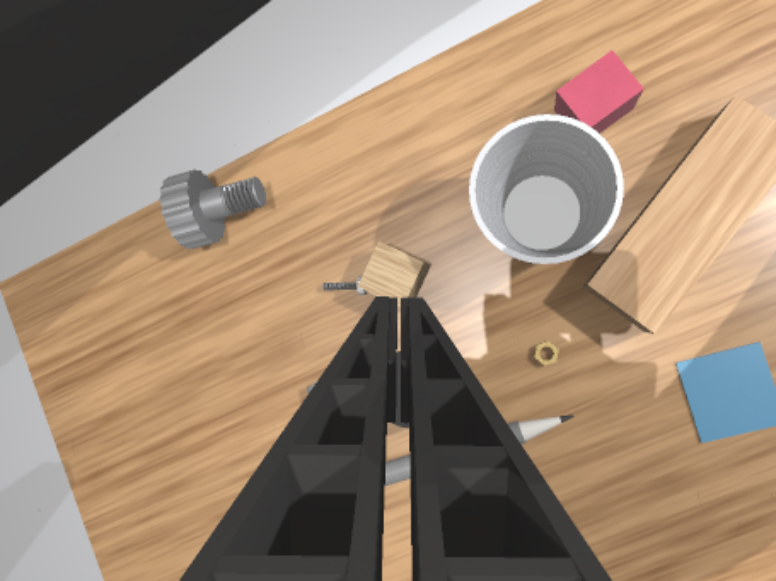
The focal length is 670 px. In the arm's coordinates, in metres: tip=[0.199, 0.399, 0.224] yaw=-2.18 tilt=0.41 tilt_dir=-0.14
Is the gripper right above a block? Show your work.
Block: pixel (393, 273)
Spot straight below the gripper: (481, 313)
Error right in the image: about -0.050 m
Error up in the image: about 0.024 m
Image right, in the arm's axes = (cos(yaw), sin(yaw)) = (cos(-2.18), sin(-2.18)) = (-0.572, -0.820)
Image up, in the arm's axes = (-sin(yaw), cos(yaw)) = (0.820, -0.572)
Move = error right * image right + error up * image up = -0.050 * (-0.572, -0.820) + 0.024 * (0.820, -0.572) = (0.048, 0.027) m
New position = tip + move = (0.199, 0.399) + (0.048, 0.027) = (0.247, 0.426) m
Length of the move = sqrt(0.048^2 + 0.027^2) = 0.055 m
Lined up (within 0.02 m)? 0.055 >= 0.02, so no
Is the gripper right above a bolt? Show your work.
Bolt: pixel (345, 287)
Spot straight below the gripper: (481, 313)
Error right in the image: about -0.085 m
Error up in the image: about 0.017 m
Image right, in the arm's axes = (cos(yaw), sin(yaw)) = (cos(-2.18), sin(-2.18)) = (-0.572, -0.820)
Image up, in the arm's axes = (-sin(yaw), cos(yaw)) = (0.820, -0.572)
Move = error right * image right + error up * image up = -0.085 * (-0.572, -0.820) + 0.017 * (0.820, -0.572) = (0.063, 0.060) m
New position = tip + move = (0.199, 0.399) + (0.063, 0.060) = (0.262, 0.459) m
Length of the move = sqrt(0.063^2 + 0.060^2) = 0.087 m
Lined up (within 0.02 m)? 0.087 >= 0.02, so no
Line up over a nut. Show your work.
Nut: pixel (553, 348)
Spot straight below the gripper: (481, 313)
Error right in the image: about 0.042 m
Error up in the image: about -0.020 m
Image right, in the arm's axes = (cos(yaw), sin(yaw)) = (cos(-2.18), sin(-2.18)) = (-0.572, -0.820)
Image up, in the arm's axes = (-sin(yaw), cos(yaw)) = (0.820, -0.572)
Move = error right * image right + error up * image up = 0.042 * (-0.572, -0.820) + (-0.020) * (0.820, -0.572) = (-0.040, -0.023) m
New position = tip + move = (0.199, 0.399) + (-0.040, -0.023) = (0.159, 0.376) m
Length of the move = sqrt((-0.040)^2 + (-0.023)^2) = 0.046 m
Lined up to begin with (within 0.02 m)? 0.046 >= 0.02, so no
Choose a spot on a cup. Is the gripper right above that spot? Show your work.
Cup: pixel (546, 189)
Spot straight below the gripper: (481, 313)
Error right in the image: about 0.040 m
Error up in the image: about 0.075 m
Image right, in the arm's axes = (cos(yaw), sin(yaw)) = (cos(-2.18), sin(-2.18)) = (-0.572, -0.820)
Image up, in the arm's axes = (-sin(yaw), cos(yaw)) = (0.820, -0.572)
Move = error right * image right + error up * image up = 0.040 * (-0.572, -0.820) + 0.075 * (0.820, -0.572) = (0.039, -0.076) m
New position = tip + move = (0.199, 0.399) + (0.039, -0.076) = (0.238, 0.323) m
Length of the move = sqrt(0.039^2 + (-0.076)^2) = 0.085 m
Lined up (within 0.02 m)? 0.085 >= 0.02, so no
